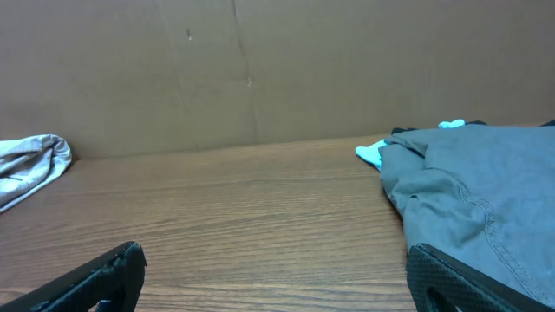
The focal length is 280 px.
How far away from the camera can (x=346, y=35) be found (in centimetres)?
55.0

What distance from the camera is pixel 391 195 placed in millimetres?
364

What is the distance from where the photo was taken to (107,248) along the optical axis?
39.0 centimetres

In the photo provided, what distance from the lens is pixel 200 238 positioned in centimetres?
38.4

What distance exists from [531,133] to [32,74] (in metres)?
0.950

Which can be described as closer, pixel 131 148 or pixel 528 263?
pixel 528 263

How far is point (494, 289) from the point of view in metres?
0.062

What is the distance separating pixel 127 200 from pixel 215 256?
0.246m

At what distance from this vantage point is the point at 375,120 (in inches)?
24.43

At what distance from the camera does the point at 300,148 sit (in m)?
0.604

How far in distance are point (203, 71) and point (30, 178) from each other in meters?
0.420

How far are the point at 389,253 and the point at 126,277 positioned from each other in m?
0.304

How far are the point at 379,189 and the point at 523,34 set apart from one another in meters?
0.435

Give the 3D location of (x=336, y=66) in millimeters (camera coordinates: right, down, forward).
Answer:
(126, -182, 576)

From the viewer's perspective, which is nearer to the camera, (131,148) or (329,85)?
(329,85)

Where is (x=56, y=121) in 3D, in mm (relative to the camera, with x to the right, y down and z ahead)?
(-516, -78, 659)

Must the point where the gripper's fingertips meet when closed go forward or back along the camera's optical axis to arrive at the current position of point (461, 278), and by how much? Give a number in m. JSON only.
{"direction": "back", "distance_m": 0.027}

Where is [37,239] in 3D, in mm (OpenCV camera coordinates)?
(-364, 130, 427)

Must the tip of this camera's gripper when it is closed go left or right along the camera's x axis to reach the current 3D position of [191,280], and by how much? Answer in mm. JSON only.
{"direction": "left", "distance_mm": 96}

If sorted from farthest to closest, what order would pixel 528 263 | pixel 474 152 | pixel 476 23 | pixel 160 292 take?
pixel 476 23
pixel 474 152
pixel 160 292
pixel 528 263

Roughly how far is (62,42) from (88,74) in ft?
0.246

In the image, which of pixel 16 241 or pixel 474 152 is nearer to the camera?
pixel 474 152

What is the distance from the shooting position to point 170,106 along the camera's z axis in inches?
24.71

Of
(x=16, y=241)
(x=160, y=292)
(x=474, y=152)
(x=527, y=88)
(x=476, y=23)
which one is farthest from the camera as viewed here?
(x=527, y=88)

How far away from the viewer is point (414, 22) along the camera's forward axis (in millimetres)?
533

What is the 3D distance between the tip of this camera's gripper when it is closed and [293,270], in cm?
24.2

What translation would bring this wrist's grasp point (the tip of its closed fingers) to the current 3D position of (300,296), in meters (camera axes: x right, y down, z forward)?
(0.026, 0.110, 0.191)
